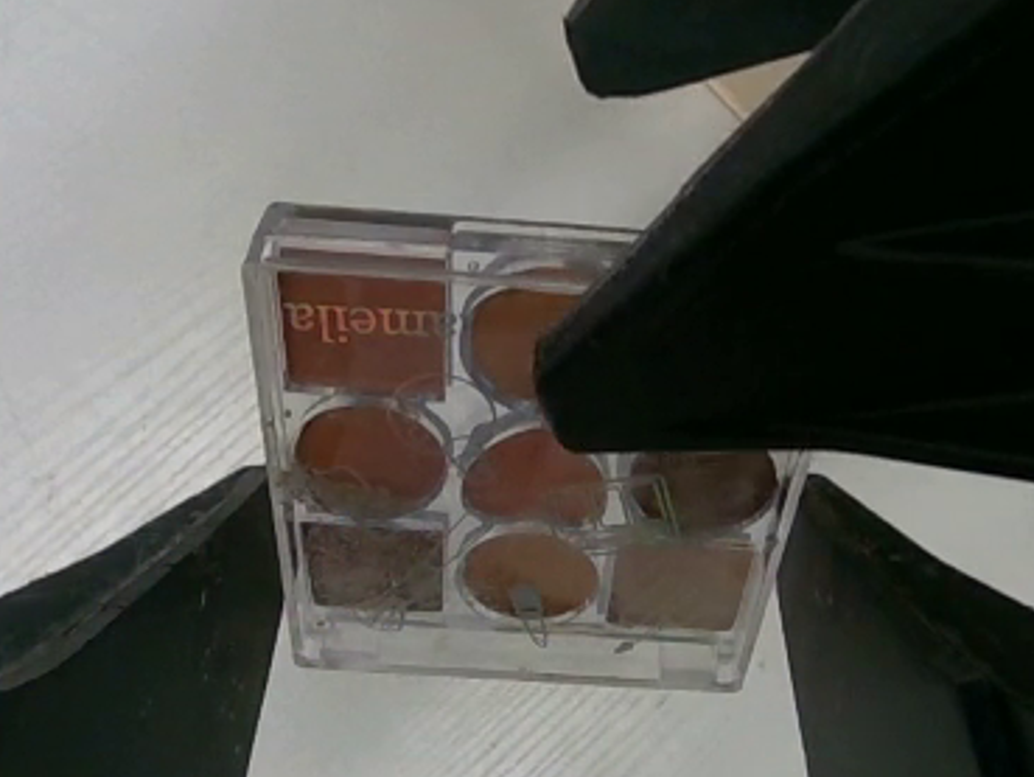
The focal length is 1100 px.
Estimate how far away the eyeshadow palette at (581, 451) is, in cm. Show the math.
Physical size: about 6.4 cm
Opposite edges: (263, 434), (803, 464)
Size in the image = sqrt((803 - 263)^2 + (464 - 434)^2) = 541 px
Distance = focal length * physical size / size in the image = 1100 * 6.4 / 541 = 13.0 cm
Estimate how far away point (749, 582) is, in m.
0.14
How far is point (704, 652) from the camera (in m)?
0.15
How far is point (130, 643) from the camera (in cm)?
9.6
